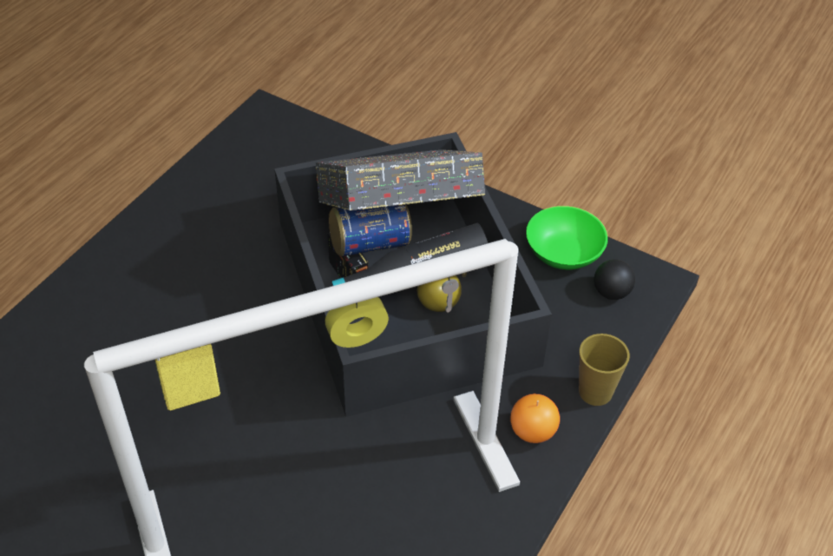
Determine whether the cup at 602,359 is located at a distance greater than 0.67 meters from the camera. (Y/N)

Y

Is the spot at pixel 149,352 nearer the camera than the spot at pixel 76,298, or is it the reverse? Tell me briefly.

the spot at pixel 149,352

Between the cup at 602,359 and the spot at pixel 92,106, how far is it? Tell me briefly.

2.26 meters or so.

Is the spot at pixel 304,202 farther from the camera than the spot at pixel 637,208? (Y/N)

N

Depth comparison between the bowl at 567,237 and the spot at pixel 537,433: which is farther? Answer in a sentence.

The bowl at 567,237 is deeper.

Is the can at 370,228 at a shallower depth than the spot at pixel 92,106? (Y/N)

Y

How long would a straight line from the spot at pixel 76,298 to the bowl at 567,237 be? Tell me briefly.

Around 0.78 meters, point to point.

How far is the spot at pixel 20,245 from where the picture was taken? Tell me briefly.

2.99 meters, roughly.

